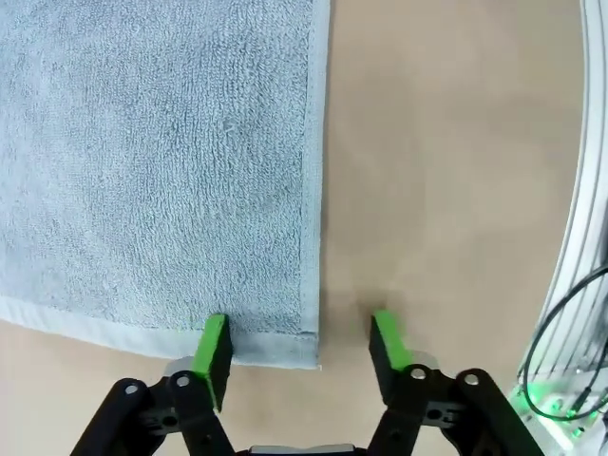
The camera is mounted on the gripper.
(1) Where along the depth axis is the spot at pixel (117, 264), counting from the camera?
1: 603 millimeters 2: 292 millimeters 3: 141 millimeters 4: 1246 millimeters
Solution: 3
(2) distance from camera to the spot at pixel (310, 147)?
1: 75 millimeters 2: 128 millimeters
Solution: 2
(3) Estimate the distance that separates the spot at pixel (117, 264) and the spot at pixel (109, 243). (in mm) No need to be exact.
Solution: 10 millimeters.
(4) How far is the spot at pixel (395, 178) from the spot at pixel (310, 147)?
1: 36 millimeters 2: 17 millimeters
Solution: 1
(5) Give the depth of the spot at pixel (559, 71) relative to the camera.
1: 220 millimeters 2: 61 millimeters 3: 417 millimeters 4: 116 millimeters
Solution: 4
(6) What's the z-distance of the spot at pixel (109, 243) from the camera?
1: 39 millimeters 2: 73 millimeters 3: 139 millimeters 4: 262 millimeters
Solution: 3
